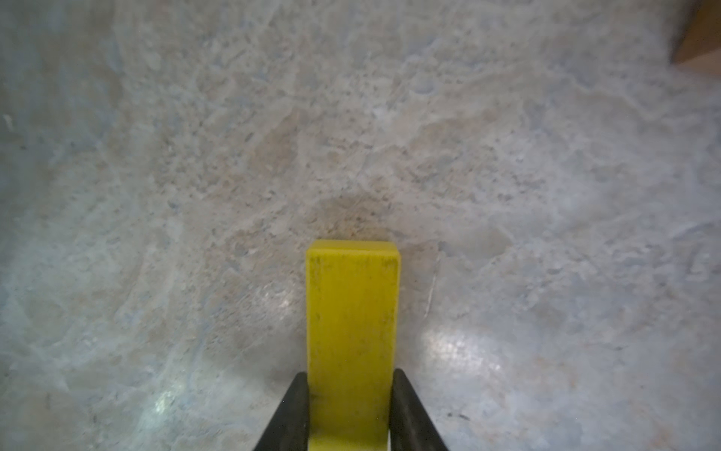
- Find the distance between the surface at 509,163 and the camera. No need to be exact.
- 7 cm
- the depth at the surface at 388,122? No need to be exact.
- 7 cm
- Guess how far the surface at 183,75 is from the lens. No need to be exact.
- 7 cm
